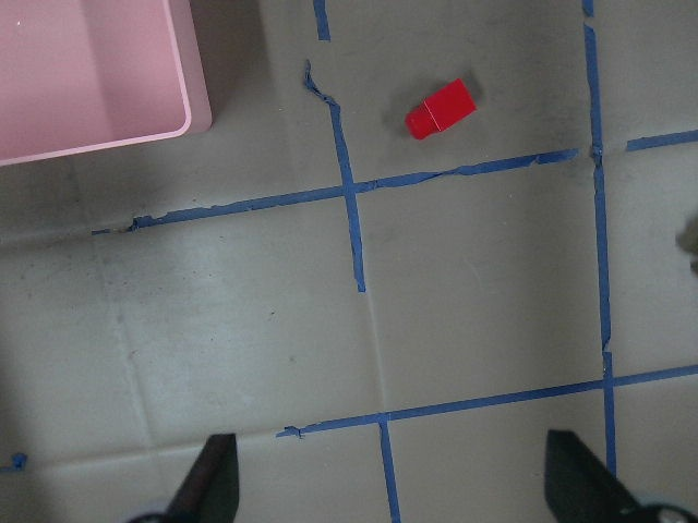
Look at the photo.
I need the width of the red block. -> 3.3 centimetres
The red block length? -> 6.0 centimetres
